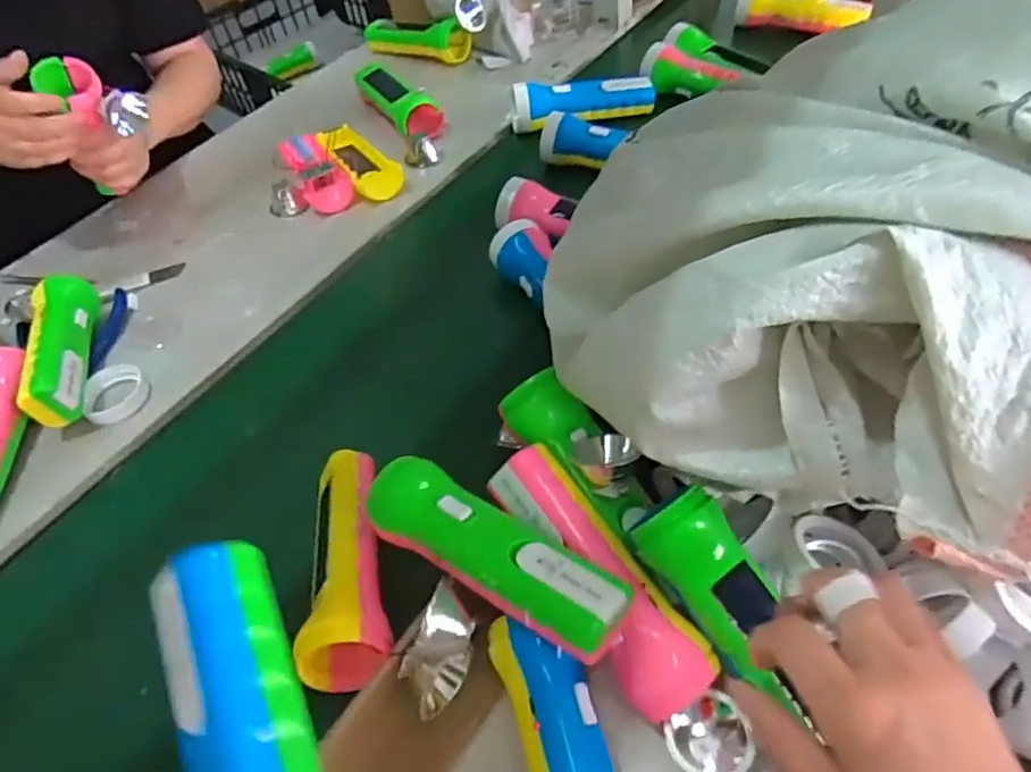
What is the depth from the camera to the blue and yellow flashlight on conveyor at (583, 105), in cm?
77.2
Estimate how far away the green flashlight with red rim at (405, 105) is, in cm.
81.2
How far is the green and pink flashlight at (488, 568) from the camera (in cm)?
37.9
